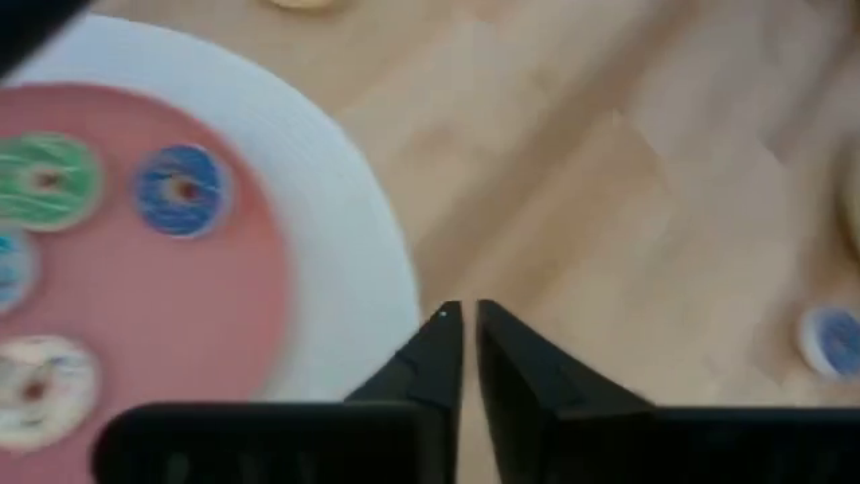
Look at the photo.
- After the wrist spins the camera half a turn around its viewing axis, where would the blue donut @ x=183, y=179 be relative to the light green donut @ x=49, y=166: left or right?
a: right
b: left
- b
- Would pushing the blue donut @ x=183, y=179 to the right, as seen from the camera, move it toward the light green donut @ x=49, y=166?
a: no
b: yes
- a
